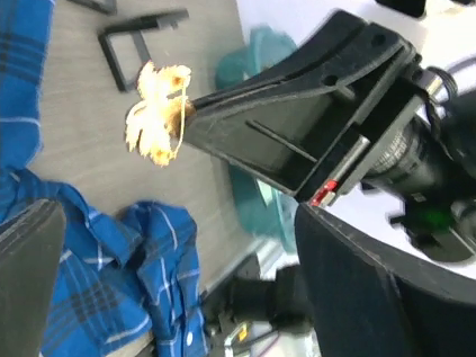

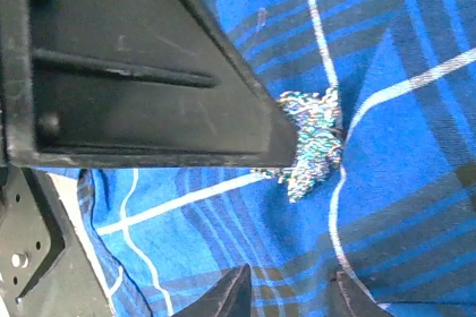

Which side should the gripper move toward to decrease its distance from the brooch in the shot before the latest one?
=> left
